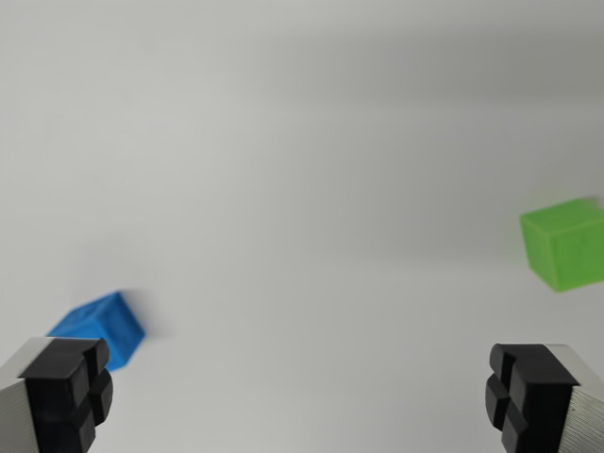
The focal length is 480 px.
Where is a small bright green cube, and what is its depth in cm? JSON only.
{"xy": [565, 243], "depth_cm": 38.0}
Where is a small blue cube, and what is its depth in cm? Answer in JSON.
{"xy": [102, 326], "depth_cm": 40.8}
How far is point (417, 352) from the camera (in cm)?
47.0
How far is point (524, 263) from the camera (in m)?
0.44
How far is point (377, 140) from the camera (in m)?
0.41
